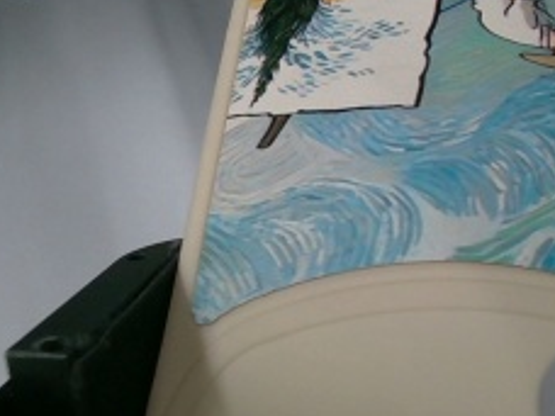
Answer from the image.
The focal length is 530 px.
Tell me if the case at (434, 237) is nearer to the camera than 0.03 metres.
No
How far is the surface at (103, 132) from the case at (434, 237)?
It's about 19.6 centimetres.
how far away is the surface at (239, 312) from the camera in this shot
Roughly 7.0 centimetres.
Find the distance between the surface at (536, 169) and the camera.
The surface at (536, 169) sits about 6.7 centimetres away.
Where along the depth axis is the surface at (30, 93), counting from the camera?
About 26.0 centimetres from the camera.
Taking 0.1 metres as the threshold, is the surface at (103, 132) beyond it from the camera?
Yes
